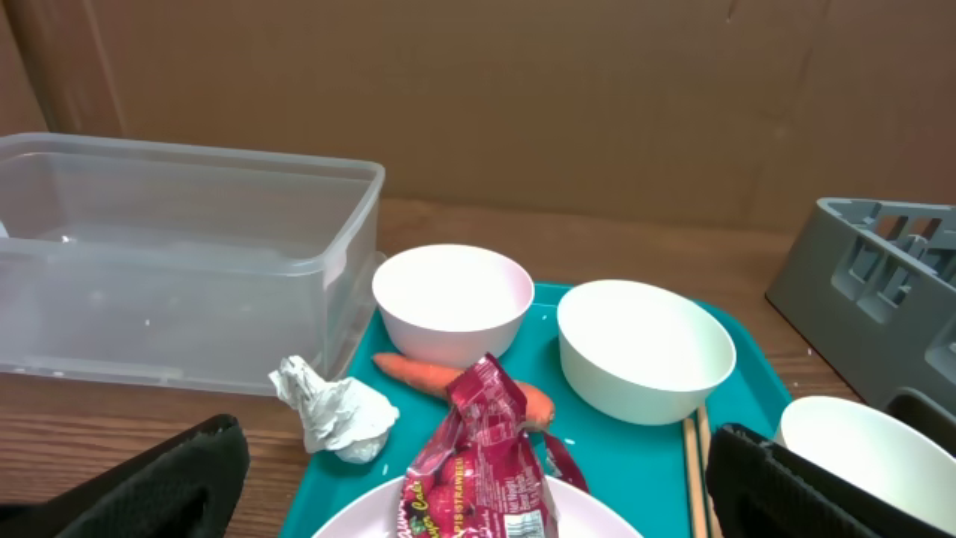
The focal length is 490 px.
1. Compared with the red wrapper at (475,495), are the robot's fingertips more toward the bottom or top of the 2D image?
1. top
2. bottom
1.
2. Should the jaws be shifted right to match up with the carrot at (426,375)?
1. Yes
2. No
2.
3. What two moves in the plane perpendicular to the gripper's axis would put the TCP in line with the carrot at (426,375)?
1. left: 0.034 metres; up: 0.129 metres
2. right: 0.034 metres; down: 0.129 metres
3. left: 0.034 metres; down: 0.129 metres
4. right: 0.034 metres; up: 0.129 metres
3.
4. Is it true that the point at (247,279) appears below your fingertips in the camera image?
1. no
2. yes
1.
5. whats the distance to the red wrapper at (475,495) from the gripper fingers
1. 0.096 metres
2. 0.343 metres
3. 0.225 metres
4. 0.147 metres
4.
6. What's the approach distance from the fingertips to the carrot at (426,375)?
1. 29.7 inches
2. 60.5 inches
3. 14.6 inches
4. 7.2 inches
4.
